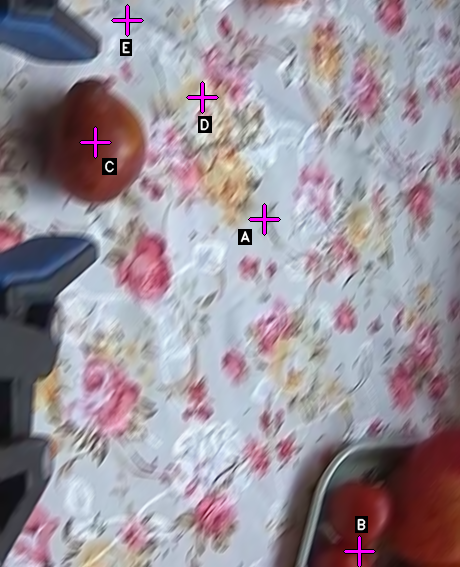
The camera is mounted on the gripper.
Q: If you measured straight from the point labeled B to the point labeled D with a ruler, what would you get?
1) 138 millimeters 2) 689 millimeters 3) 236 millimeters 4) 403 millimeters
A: 3
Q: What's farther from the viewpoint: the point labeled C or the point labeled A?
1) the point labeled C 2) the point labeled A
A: 2
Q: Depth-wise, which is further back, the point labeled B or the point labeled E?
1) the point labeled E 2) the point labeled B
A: 2
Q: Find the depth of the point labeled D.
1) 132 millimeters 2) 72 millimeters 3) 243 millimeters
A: 3
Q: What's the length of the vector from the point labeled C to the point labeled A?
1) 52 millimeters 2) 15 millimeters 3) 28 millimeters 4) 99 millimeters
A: 4
